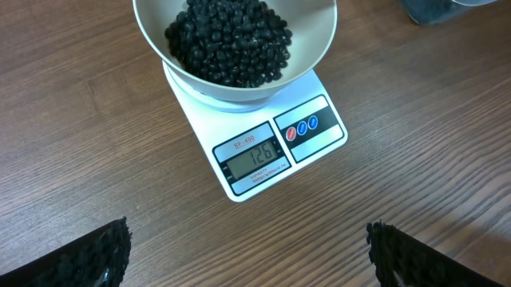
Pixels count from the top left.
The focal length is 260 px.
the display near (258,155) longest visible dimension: 5 centimetres
